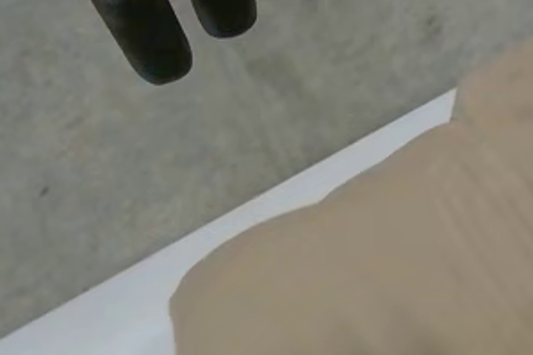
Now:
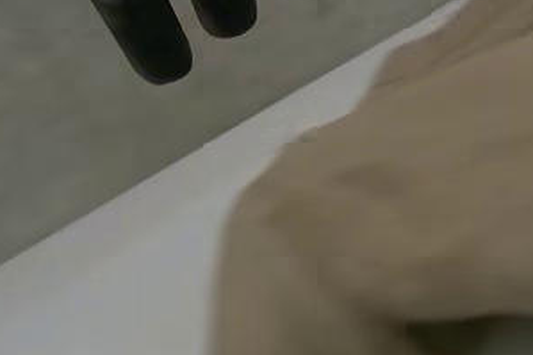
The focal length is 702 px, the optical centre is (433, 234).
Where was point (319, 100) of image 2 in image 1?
[417, 133]
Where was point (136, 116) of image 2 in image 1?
[234, 143]
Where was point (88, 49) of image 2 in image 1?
[192, 75]
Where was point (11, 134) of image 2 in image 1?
[115, 158]
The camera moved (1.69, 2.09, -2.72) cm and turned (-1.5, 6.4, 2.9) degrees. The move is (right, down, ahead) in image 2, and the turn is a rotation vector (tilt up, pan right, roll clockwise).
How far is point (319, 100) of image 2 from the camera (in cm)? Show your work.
Match in image 1: (417, 133)
Lens distortion: small
Corrected for the turn = (417, 133) rotated by (1.5, -6.4, -2.9) degrees = (332, 116)
Disparity in y = 116 - 100 = 16 px
Pixels from centre = 116 - 234 = -118 px
Depth = (focal length · move down - pixels from centre · move ahead) / disparity = (702 · 2.09 - (-118) · (-2.72)) / 16 = (1467.18 - 320.96) / 16 = 1146.22 / 16 = 71.6 cm
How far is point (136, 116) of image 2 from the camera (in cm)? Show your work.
Match in image 1: (234, 143)
Lens distortion: small
Corrected for the turn = (234, 143) rotated by (1.5, -6.4, -2.9) degrees = (140, 133)
Disparity in y = 133 - 116 = 17 px
Pixels from centre = 133 - 234 = -101 px
Depth = (focal length · move down - pixels from centre · move ahead) / disparity = (702 · 2.09 - (-101) · (-2.72)) / 17 = (1467.18 - 274.72) / 17 = 1192.46 / 17 = 70.1 cm
